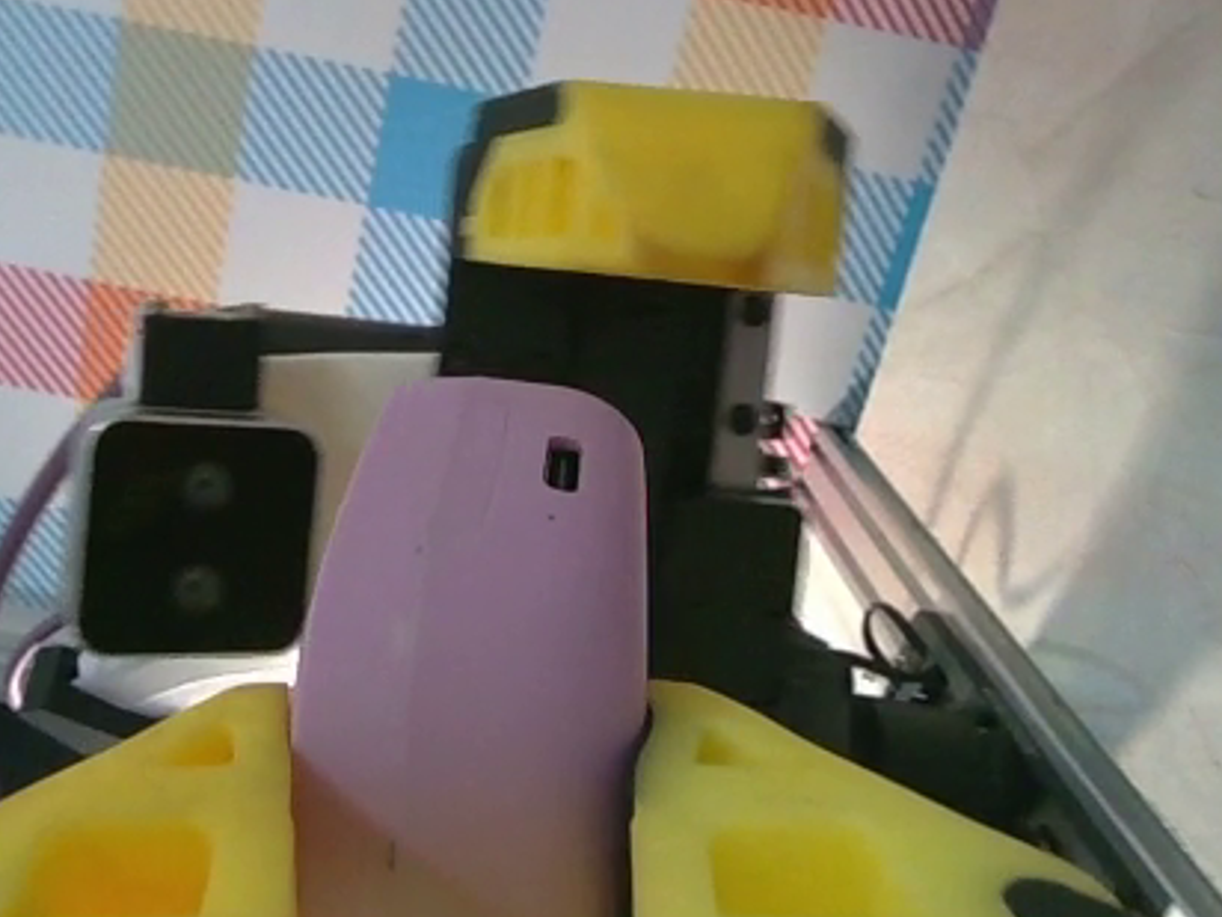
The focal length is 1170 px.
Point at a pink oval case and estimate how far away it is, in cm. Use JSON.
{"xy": [470, 678], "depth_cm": 8.4}
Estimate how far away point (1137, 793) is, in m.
0.435
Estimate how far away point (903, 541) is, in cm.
65.2
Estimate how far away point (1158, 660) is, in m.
0.438
